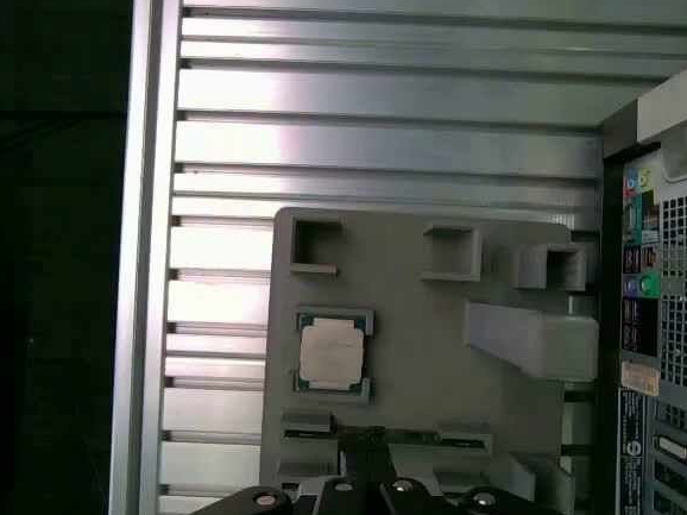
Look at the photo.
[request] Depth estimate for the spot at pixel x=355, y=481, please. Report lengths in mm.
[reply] About 117 mm
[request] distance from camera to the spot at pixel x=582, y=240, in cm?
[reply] About 36 cm
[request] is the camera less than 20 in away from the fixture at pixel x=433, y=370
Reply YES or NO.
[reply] YES
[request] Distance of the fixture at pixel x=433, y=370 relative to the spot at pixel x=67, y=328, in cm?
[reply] About 114 cm
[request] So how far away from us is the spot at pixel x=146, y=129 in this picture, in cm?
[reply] About 35 cm
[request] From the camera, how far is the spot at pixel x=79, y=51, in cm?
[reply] About 119 cm
